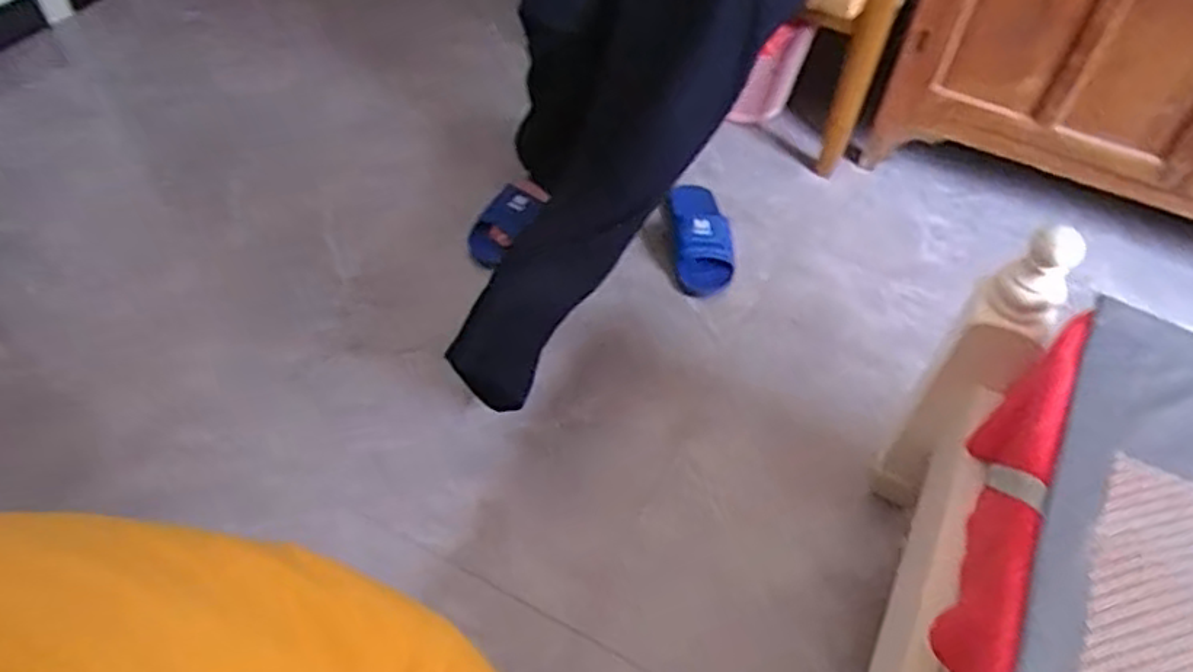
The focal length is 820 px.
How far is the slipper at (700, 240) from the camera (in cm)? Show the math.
Edges: (694, 184), (708, 297)
Real span across the line of sight ≈ 18.9 cm
Span in pixels = √((708 - 694)² + (297 - 184)²) = 114 px
Depth = focal length · real span / span in pixels = 820 · 18.9 / 114 = 135.9 cm
